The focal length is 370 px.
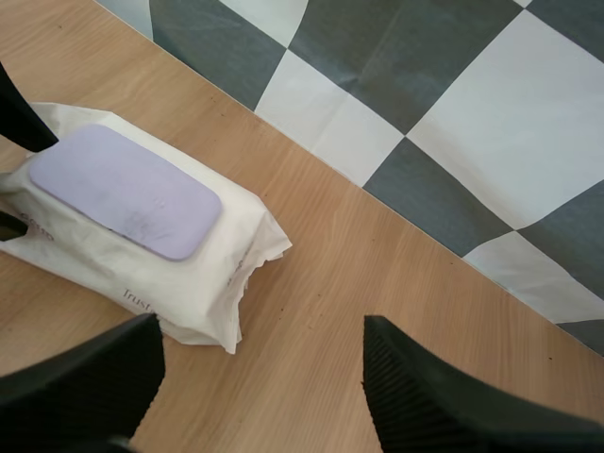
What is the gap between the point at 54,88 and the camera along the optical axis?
1.110 ft

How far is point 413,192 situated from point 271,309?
8.70 inches

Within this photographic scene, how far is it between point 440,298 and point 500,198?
0.412 feet

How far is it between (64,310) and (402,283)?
31.2 cm

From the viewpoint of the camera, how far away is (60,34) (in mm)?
368

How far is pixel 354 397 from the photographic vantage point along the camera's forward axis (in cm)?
31.3

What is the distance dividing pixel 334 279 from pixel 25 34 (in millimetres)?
384

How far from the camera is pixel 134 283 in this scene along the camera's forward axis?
22.9cm

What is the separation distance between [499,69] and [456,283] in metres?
0.239

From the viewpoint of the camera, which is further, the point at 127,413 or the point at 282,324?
the point at 282,324

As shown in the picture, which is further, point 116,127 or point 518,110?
point 518,110

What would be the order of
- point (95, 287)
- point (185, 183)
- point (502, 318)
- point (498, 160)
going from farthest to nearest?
point (502, 318)
point (498, 160)
point (185, 183)
point (95, 287)

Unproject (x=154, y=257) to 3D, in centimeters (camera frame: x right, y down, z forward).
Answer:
(-9.6, 1.7, 23.4)

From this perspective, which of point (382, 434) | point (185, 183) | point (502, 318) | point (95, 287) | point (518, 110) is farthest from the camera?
point (502, 318)

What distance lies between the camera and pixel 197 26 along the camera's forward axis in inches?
15.50

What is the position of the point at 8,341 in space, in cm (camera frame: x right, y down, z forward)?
(-19.6, 7.4, 24.0)

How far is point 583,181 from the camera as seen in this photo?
32.7cm

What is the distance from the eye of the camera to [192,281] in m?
0.240

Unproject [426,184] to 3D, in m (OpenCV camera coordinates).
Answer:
(0.138, -0.052, 0.413)

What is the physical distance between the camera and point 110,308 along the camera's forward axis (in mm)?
274

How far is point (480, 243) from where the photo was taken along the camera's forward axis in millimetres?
430

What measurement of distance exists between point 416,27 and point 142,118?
270mm

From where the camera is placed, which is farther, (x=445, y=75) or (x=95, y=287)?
(x=445, y=75)
